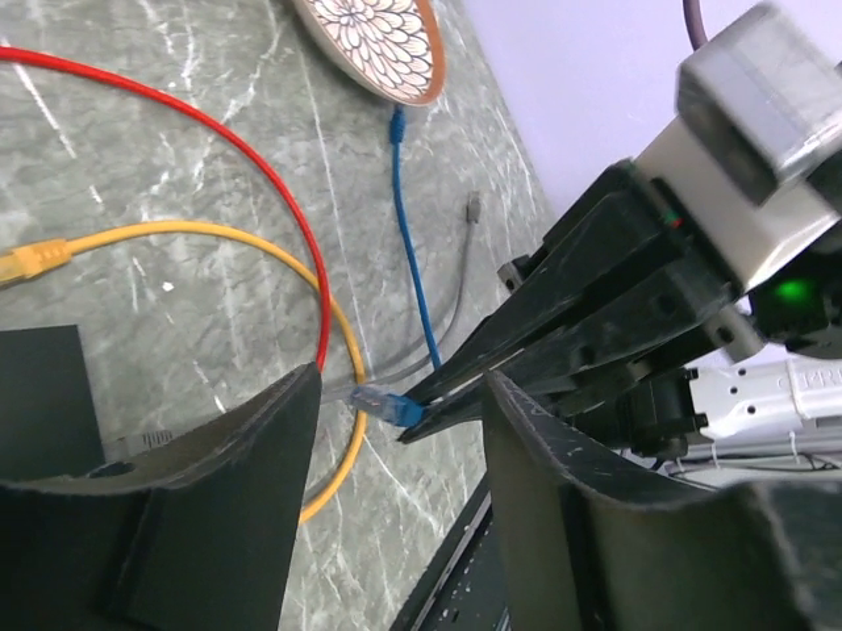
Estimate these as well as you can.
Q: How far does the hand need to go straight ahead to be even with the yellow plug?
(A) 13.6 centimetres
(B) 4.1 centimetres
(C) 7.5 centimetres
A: C
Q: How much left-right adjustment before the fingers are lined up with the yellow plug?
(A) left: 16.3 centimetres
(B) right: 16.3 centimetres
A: A
